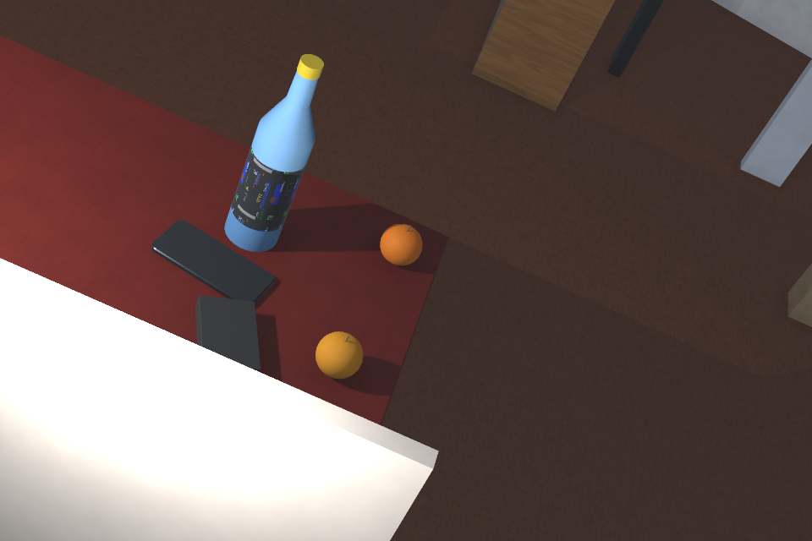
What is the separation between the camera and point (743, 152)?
12.482ft

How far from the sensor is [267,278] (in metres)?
1.646

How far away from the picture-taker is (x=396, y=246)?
1727 mm

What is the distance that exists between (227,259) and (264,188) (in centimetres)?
11.3

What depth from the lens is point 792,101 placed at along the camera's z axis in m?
3.545

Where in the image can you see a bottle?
[275, 164]

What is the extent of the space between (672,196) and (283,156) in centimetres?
213.7

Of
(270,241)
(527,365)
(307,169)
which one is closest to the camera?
(270,241)

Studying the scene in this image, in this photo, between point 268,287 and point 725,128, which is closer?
point 268,287

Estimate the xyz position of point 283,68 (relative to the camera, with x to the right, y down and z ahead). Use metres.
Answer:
(-0.328, -0.541, 3.286)

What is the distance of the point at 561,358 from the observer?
285.8 centimetres

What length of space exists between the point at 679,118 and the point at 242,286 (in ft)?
8.179

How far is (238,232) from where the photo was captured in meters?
1.667

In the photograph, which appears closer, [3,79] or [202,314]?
[202,314]

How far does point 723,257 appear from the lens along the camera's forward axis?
132.75 inches

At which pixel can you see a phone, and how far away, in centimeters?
(212, 262), 163.2 centimeters

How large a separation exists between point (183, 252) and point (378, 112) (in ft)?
5.681

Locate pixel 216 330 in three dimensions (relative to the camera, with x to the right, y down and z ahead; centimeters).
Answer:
(-23.7, 7.5, 152.9)

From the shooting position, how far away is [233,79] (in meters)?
3.177
